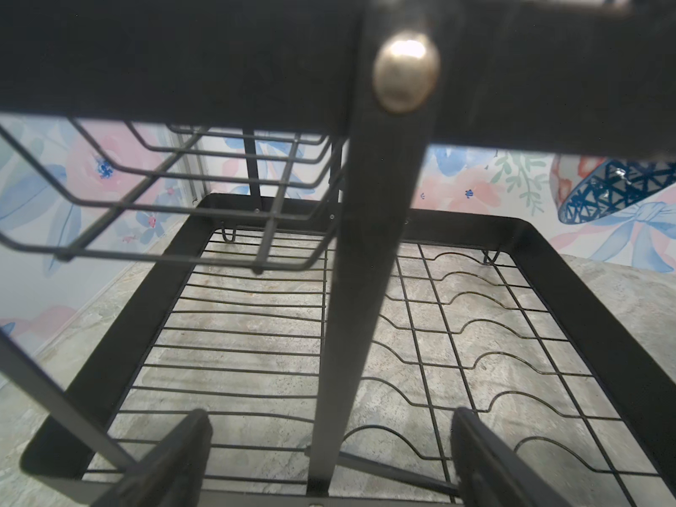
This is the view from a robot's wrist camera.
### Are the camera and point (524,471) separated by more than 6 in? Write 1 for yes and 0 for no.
0

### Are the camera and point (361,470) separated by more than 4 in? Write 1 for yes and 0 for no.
1

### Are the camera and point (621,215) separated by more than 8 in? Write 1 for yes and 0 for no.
1

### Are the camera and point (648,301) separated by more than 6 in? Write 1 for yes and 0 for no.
1

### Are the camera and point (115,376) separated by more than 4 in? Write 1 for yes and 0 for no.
1

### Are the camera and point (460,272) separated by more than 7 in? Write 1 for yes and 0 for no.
1

